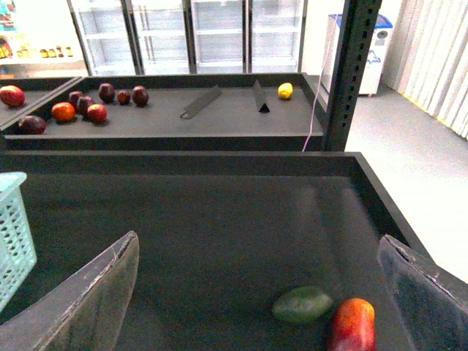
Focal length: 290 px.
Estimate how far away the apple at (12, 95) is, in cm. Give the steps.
Real span ≈ 10.0 cm
Edge pixels: (12, 85), (12, 107)
Apparent span = 107 − 85 = 22 px
Distance from the camera = focal length × real span ÷ apparent span = 290 × 10.0 ÷ 22 = 131.8 cm
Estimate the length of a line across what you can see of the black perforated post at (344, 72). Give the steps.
Real span ≈ 7.0 cm
Edge pixels: (333, 70), (361, 77)
Apparent span = √((361 − 333)² + (77 − 70)²) = 29 px
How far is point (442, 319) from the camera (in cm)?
7.2
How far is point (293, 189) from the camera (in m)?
0.794
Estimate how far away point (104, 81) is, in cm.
153.6
